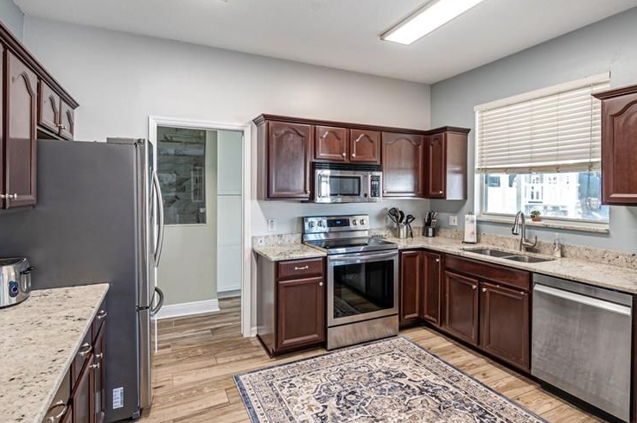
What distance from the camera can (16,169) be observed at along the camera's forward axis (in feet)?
6.31

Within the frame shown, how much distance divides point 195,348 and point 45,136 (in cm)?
220

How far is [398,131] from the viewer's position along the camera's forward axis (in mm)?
4154

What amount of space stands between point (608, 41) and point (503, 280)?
2.12 m

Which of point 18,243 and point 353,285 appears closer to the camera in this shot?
point 18,243

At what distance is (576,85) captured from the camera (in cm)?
299

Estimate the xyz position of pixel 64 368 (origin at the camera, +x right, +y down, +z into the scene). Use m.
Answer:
(-0.87, 0.53, 1.38)

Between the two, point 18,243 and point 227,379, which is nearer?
point 18,243

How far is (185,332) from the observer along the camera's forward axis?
407 cm

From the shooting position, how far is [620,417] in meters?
2.30

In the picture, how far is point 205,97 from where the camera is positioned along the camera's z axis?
3671 millimetres

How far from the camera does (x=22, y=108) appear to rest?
1.99 meters

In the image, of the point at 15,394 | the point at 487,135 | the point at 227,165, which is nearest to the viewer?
the point at 15,394

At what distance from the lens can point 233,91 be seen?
377 centimetres

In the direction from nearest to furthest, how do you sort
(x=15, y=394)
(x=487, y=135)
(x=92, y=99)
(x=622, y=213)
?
(x=15, y=394), (x=622, y=213), (x=92, y=99), (x=487, y=135)

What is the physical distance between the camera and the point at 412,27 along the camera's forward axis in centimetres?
300

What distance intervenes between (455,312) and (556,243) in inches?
44.0

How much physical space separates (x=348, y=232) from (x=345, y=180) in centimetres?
65

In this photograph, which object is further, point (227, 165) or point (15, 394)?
point (227, 165)

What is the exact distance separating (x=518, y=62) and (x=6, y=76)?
3.98 m

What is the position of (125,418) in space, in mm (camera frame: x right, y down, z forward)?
(-1224, 1317, 2568)

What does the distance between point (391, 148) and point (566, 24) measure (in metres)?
1.97

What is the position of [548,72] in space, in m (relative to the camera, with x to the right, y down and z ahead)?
(2.15, -1.31, 3.22)
